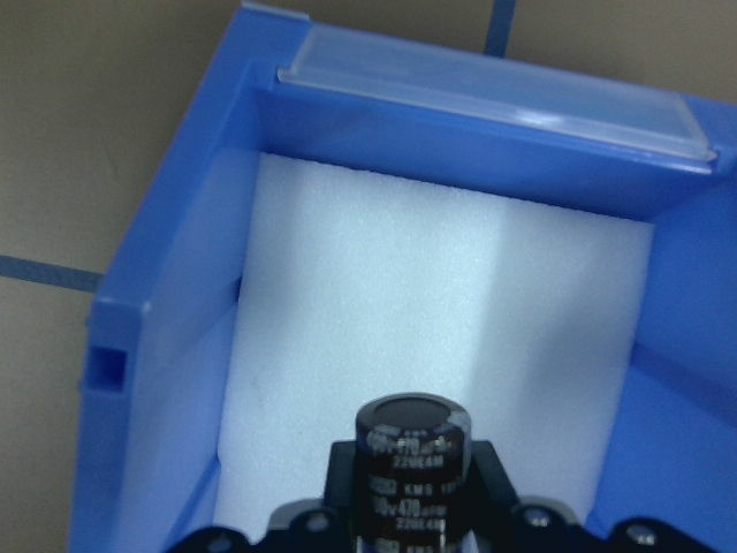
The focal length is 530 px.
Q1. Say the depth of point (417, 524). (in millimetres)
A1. 129 millimetres

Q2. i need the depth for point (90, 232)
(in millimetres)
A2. 256 millimetres

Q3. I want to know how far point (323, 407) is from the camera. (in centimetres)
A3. 24.8 centimetres

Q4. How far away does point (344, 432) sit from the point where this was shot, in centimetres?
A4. 24.9 centimetres

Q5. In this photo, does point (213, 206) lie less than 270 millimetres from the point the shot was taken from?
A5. yes

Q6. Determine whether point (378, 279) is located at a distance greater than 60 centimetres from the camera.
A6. no

